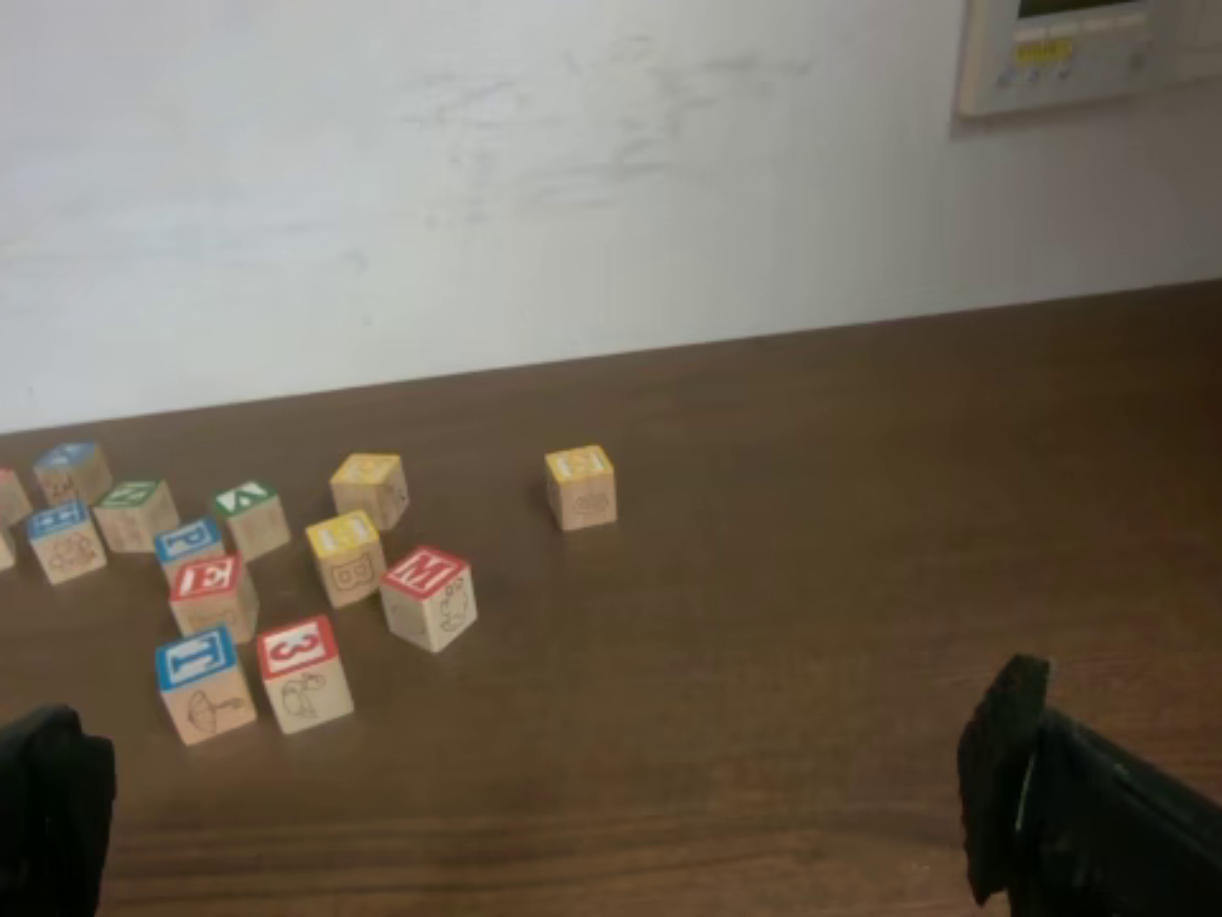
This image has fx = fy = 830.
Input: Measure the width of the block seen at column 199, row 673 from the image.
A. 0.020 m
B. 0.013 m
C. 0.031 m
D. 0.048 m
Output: C.
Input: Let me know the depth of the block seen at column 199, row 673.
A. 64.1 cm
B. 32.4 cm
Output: B.
